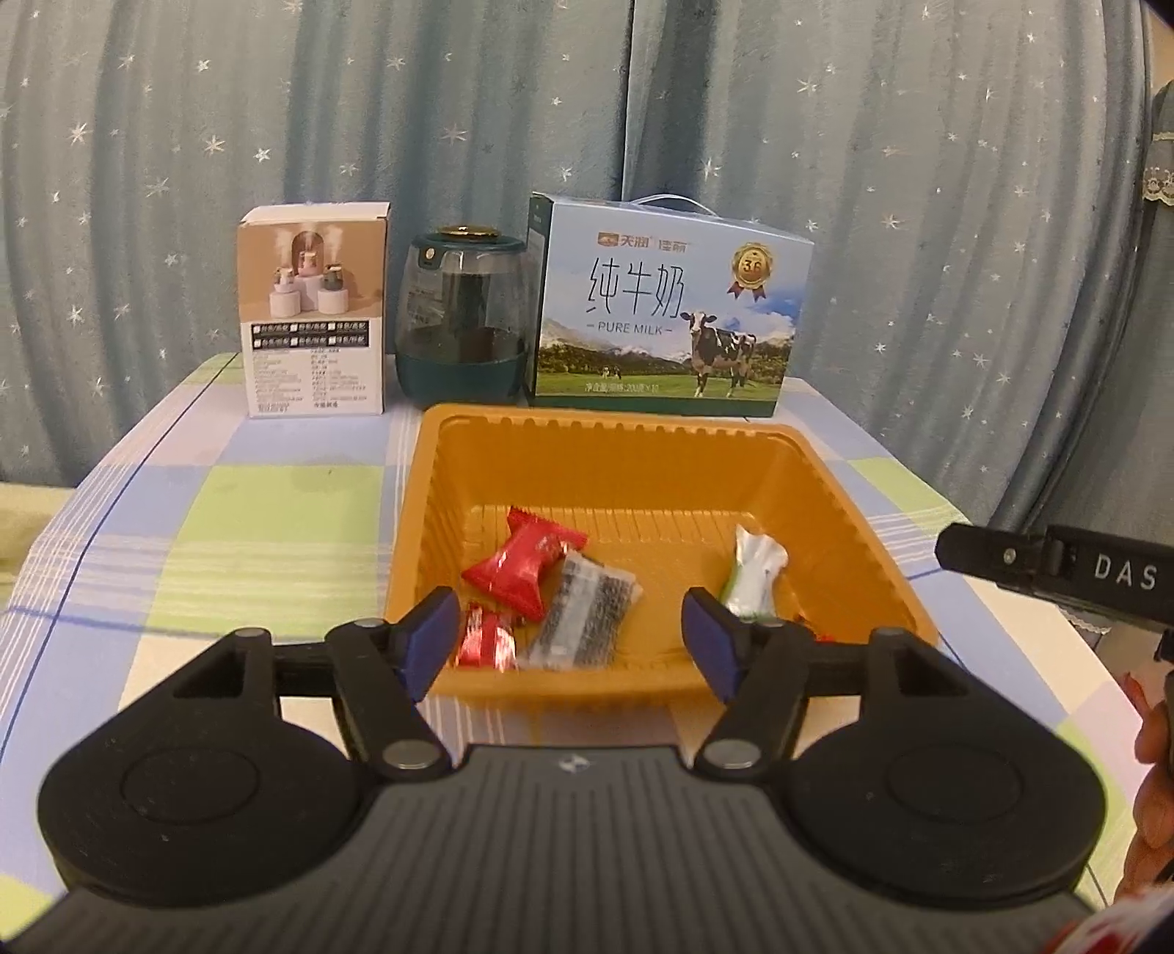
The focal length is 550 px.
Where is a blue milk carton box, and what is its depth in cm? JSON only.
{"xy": [666, 308], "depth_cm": 49.8}
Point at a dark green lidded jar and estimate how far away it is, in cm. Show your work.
Location: (462, 321)
Endpoints: (400, 314), (527, 320)
Apparent size = √((527 - 400)² + (320 - 314)²) = 127 px
True size ≈ 11.5 cm
Depth = focal length × true size / apparent size = 550 × 11.5 / 127 = 49.8 cm
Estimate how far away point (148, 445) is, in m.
0.384
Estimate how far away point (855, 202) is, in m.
0.674
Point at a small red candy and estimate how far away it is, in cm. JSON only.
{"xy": [483, 643], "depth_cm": 26.4}
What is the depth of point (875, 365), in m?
0.812
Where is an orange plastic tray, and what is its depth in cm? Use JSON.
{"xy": [843, 505], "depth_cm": 32.1}
